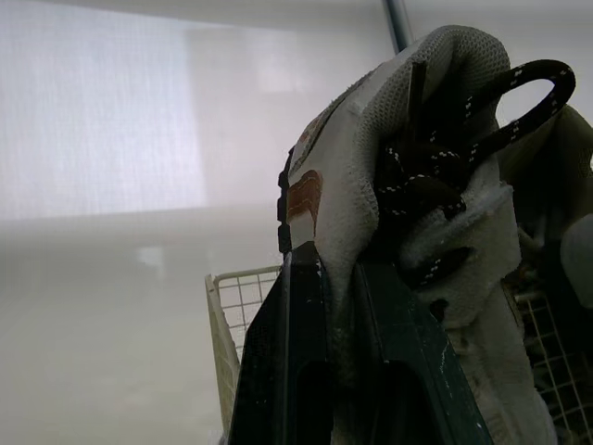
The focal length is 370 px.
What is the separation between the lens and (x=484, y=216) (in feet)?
0.27

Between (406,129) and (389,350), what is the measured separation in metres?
0.05

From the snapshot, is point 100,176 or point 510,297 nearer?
point 510,297

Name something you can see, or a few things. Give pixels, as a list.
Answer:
- dark laces (435,175)

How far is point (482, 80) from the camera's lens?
8.9 cm

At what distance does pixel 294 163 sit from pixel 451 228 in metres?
0.07

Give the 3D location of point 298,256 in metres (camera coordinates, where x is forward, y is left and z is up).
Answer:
(0.084, 0.000, -0.007)

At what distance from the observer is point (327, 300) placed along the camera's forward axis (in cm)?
7.7

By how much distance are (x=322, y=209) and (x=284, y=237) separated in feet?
0.16

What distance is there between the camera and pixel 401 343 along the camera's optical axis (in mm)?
64

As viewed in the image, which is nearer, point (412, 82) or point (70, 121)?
point (412, 82)

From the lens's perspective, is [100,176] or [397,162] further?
[100,176]

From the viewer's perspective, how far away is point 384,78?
86 mm

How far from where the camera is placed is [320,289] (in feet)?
0.24

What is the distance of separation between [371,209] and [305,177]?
43 mm

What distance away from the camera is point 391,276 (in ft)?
0.25

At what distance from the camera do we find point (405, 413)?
0.06 meters

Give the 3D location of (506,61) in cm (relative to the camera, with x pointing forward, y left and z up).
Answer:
(8.8, -5.0, 3.9)
